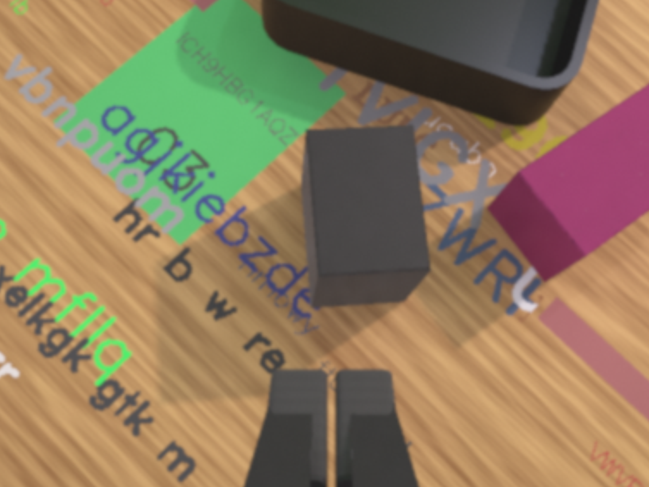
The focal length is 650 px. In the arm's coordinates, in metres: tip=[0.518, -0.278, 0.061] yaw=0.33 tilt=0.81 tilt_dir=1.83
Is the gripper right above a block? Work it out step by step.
Block: pixel (362, 215)
Spot straight below the gripper: (307, 420)
Error right in the picture ≈ 0.012 m
Error up in the picture ≈ 0.050 m
Picture right, in the arm's axes = (cos(yaw), sin(yaw)) = (cos(0.33), sin(0.33)) = (0.946, 0.324)
Picture up, in the arm's axes = (-sin(yaw), cos(yaw)) = (-0.324, 0.946)
Move = error right × picture right + error up × picture up = 0.012 × (0.946, 0.324) + 0.050 × (-0.324, 0.946) = (-0.005, 0.051) m
Target = tip + move = (0.518, -0.278) + (-0.005, 0.051) = (0.513, -0.227) m
Distance to move = √((-0.005)² + 0.051²) = 0.051 m
Lined up (within 0.02 m)? 0.051 ≥ 0.02, so no
